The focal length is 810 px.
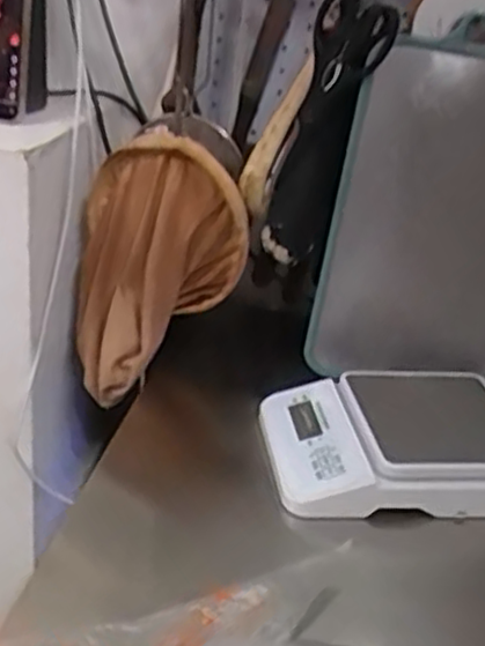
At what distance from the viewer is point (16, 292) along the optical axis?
0.834 meters

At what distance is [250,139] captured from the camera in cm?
97.0

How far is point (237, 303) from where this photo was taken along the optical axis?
1.111 metres

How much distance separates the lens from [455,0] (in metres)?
0.717

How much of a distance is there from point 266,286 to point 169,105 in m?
0.264

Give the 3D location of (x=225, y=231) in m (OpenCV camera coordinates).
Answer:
(-0.018, -0.096, 0.844)

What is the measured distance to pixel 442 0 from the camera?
2.384 ft

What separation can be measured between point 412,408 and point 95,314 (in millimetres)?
361

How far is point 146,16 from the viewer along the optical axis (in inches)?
37.45

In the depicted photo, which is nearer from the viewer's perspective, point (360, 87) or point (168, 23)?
point (360, 87)

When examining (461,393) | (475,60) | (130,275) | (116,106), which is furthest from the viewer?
(116,106)

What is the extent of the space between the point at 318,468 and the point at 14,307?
36.0cm

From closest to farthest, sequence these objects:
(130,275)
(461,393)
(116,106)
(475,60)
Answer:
(475,60), (461,393), (130,275), (116,106)

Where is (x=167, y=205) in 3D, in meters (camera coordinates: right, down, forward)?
(-0.079, -0.124, 0.842)

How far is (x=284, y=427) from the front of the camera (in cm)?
76.6

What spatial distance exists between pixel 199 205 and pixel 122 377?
0.199 m

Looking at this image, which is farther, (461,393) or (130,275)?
(130,275)

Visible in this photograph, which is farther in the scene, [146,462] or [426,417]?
[146,462]

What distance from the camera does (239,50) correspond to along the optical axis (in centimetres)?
93.1

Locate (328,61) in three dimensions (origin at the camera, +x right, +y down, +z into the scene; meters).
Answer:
(0.080, -0.243, 0.742)

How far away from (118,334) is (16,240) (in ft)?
0.476

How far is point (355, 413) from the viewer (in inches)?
29.57

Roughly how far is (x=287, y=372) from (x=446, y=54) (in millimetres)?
487
